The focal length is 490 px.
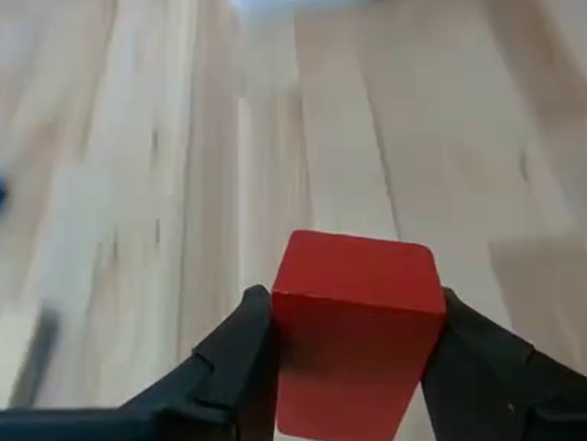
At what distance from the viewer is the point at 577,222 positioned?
0.248m

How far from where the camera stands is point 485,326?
0.271 feet

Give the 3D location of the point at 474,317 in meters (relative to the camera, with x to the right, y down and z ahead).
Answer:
(0.033, 0.018, 0.087)

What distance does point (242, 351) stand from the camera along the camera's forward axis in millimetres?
75

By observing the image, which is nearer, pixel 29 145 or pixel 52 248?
pixel 52 248

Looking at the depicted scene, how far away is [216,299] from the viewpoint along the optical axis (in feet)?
0.856

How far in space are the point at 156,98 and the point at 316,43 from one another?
0.124 metres

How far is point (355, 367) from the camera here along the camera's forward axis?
0.097m

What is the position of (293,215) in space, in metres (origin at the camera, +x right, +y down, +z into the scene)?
(0.000, -0.003, 0.282)

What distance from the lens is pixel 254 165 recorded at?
30.8cm

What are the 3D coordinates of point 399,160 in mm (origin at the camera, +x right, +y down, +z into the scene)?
(63, -35, 290)

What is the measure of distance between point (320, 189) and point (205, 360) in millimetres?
222

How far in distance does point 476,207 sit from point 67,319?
0.233 metres

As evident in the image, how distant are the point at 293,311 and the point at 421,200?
19.7 cm

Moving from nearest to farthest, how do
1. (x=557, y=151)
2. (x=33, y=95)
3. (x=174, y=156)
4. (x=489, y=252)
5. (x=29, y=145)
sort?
(x=489, y=252) → (x=557, y=151) → (x=174, y=156) → (x=29, y=145) → (x=33, y=95)

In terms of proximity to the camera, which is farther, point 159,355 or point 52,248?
point 52,248

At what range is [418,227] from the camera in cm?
26.3

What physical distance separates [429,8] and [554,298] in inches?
9.32

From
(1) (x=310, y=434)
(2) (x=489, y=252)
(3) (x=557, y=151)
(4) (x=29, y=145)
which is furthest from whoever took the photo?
(4) (x=29, y=145)

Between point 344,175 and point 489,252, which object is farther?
point 344,175

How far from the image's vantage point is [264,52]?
367mm

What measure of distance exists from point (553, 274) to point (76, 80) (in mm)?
363

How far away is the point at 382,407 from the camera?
4.08 inches
